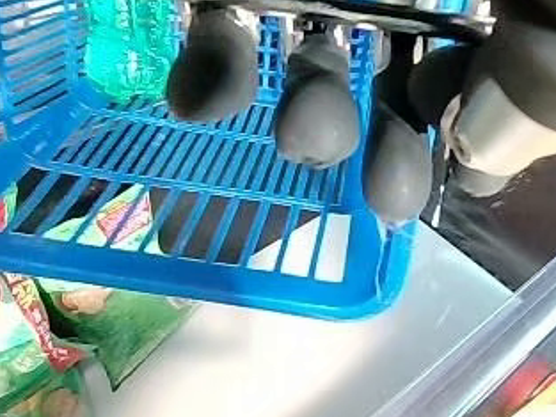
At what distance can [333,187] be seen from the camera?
357 millimetres

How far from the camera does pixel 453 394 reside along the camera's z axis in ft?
1.177

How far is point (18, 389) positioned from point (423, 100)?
1.828 ft

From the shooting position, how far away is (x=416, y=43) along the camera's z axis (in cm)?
12.7

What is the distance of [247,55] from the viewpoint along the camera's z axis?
0.125m

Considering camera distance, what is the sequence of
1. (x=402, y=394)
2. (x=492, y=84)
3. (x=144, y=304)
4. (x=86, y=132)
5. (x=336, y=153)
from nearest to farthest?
1. (x=492, y=84)
2. (x=336, y=153)
3. (x=402, y=394)
4. (x=86, y=132)
5. (x=144, y=304)

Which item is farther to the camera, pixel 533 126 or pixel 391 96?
pixel 391 96

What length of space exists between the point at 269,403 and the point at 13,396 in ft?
0.916

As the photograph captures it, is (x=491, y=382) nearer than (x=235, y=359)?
Yes

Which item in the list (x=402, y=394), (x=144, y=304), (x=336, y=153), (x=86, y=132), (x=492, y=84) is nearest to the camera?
(x=492, y=84)

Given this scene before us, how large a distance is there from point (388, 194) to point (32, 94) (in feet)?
1.117

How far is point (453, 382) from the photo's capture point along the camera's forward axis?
1.186 ft

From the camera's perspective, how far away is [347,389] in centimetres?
70.4

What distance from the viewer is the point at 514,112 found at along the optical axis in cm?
9.0

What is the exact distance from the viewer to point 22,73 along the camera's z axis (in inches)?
15.03

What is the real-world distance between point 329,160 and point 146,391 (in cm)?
64.3

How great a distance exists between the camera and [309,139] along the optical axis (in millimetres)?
120

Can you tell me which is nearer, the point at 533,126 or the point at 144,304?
the point at 533,126

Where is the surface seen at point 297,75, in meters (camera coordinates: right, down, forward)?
(0.005, -0.031, 0.128)

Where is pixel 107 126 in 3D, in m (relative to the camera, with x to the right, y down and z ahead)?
(-0.130, -0.063, 0.433)

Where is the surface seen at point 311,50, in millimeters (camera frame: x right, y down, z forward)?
(8, -38, 132)

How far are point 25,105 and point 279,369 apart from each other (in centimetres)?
46.5

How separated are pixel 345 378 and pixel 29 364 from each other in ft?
1.187
